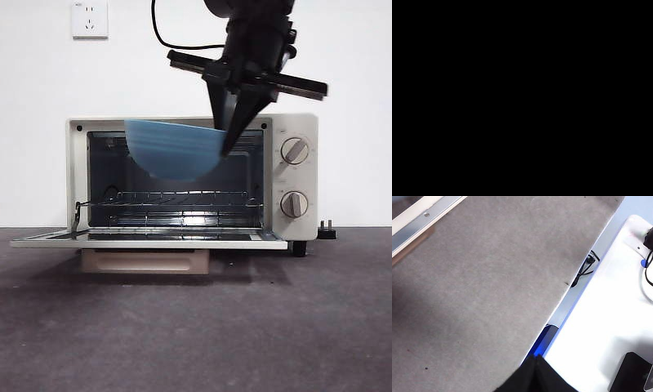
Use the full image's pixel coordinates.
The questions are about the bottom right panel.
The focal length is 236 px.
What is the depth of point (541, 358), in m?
0.12
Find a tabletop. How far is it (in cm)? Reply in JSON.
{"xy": [479, 293], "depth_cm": 38.8}
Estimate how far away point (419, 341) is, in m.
0.35
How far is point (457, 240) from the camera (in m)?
0.40
